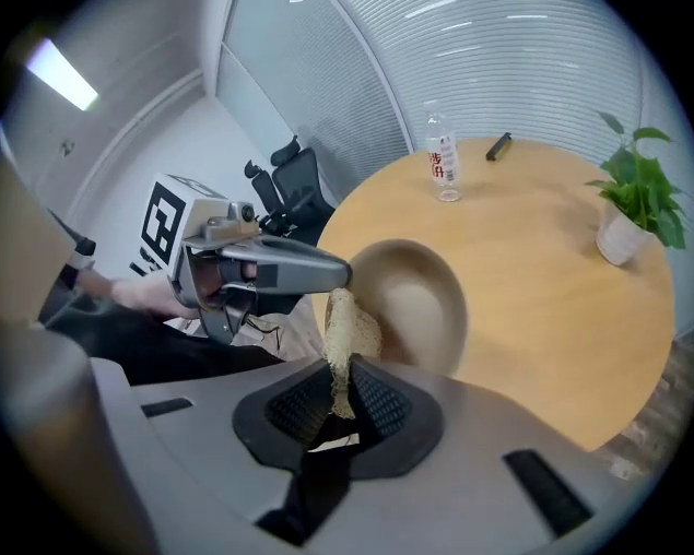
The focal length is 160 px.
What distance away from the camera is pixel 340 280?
0.136 m

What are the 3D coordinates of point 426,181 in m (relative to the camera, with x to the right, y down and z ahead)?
(0.246, -0.294, 0.434)

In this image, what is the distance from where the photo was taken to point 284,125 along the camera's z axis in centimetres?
123.3

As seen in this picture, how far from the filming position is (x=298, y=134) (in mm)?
1268

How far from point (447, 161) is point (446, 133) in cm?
5.6

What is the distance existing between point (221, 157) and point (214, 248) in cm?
283.9

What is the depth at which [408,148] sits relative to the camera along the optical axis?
2.497ft

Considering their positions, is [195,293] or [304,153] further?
[304,153]

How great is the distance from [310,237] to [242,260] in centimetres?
116.8

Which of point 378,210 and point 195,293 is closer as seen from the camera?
point 195,293

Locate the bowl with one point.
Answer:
(418, 299)

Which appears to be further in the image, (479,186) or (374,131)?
(374,131)

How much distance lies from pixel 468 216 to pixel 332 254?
34.3 centimetres

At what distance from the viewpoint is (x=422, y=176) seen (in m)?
0.465

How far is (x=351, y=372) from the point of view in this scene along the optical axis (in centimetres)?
9.9

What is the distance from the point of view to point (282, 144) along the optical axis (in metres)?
1.531

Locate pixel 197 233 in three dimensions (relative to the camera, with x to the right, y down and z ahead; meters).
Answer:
(-0.117, -0.034, 0.099)

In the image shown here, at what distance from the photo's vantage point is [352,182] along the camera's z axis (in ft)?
4.703
